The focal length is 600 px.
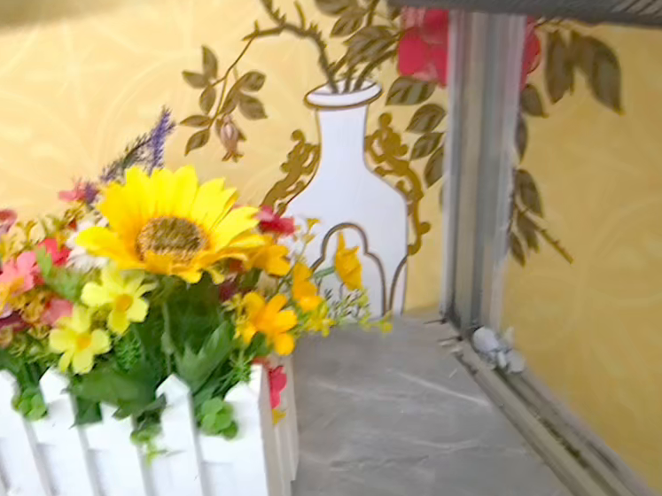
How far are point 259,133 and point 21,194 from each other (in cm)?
21.0

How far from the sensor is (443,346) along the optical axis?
511 millimetres

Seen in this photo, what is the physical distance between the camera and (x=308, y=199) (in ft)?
1.814

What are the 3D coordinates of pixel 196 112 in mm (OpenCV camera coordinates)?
(-113, -106, 492)

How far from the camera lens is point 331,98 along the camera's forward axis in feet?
1.736

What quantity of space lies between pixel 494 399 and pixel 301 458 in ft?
0.492

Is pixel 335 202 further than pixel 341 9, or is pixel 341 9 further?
pixel 335 202

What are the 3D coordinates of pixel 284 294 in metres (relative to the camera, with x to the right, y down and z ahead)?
(-0.026, 0.023, 0.319)

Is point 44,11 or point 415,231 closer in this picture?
point 44,11

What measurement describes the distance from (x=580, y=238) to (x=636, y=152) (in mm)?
75

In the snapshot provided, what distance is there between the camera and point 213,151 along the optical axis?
0.508m

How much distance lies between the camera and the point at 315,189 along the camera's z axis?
0.552 m

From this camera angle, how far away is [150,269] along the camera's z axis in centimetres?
25.3

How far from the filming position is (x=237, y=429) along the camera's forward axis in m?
0.316

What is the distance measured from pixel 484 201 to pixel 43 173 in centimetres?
38.4

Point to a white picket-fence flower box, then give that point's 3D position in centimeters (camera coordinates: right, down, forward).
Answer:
[134,486], at (-11.4, 13.0, 33.1)

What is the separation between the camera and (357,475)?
0.393 metres

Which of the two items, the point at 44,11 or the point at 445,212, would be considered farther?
the point at 445,212
